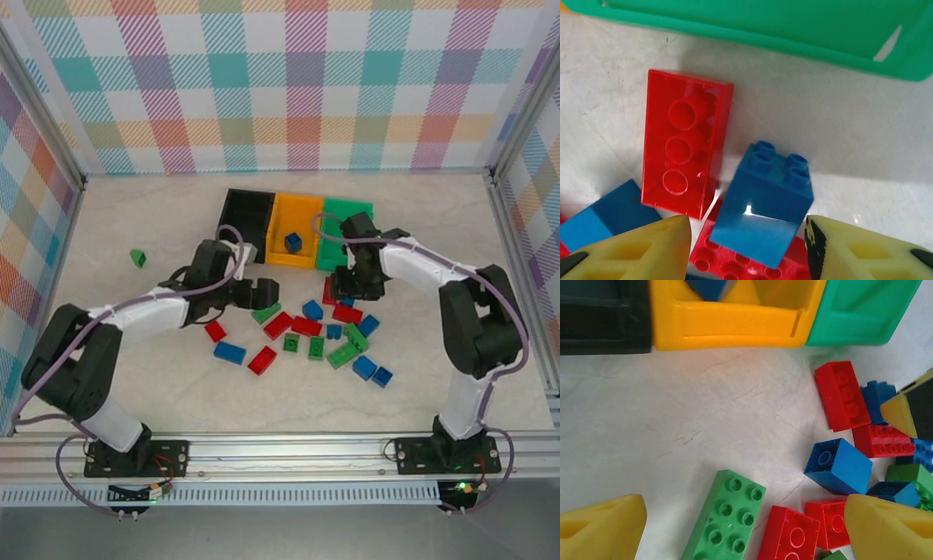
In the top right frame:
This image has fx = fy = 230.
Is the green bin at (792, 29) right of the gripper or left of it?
right
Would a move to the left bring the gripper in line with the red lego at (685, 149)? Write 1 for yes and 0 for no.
1
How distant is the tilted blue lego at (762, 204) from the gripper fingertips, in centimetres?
1.1
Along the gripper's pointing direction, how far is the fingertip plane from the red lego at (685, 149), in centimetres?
1.9
